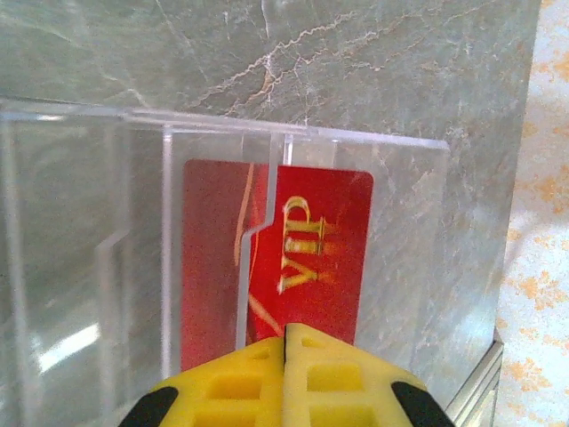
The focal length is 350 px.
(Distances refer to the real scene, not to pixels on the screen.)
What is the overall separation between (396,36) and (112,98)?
159 millimetres

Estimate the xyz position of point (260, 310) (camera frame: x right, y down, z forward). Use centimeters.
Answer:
(-0.6, 3.0, 10.8)

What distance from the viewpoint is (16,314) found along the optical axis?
9.7cm

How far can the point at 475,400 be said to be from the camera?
1.527 ft

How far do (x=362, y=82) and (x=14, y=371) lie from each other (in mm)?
183

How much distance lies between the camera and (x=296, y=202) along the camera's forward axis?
100mm

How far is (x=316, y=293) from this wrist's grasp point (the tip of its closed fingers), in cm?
1.9

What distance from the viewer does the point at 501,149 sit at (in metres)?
0.349

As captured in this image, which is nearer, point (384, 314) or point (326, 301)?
point (326, 301)

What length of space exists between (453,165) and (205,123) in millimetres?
225

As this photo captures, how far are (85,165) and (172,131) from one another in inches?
1.16

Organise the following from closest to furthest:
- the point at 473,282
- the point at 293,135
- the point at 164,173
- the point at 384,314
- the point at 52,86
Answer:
1. the point at 52,86
2. the point at 164,173
3. the point at 293,135
4. the point at 384,314
5. the point at 473,282

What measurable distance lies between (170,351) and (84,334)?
34 mm

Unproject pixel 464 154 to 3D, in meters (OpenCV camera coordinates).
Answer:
(0.153, -0.050, 0.288)

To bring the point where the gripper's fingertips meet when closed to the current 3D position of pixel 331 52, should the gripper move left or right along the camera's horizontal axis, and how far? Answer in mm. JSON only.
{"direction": "right", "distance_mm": 22}

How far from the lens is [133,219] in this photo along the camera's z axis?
0.114 metres

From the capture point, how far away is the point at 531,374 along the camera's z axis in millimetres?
500

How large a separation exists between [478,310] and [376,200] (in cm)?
28.9

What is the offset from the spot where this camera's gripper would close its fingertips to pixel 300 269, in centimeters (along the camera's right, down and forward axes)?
(0.5, -1.8, 1.1)

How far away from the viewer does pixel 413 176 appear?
23.7 centimetres

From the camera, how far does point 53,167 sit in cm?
9.6

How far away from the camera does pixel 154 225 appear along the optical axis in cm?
11.9

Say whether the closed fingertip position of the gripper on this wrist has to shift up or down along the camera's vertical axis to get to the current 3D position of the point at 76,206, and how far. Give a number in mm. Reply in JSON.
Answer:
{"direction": "up", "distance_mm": 37}

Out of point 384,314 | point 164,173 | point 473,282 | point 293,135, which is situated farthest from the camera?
point 473,282

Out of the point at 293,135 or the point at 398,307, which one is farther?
the point at 398,307

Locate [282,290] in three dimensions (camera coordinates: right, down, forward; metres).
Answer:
(0.001, 0.023, 0.106)

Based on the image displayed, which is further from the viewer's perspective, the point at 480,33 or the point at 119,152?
the point at 480,33
